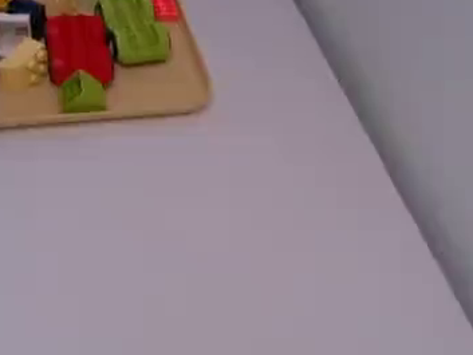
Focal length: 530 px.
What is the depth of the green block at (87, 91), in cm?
48.4
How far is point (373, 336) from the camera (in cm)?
42.1
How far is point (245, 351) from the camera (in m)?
0.40
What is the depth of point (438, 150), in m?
0.49
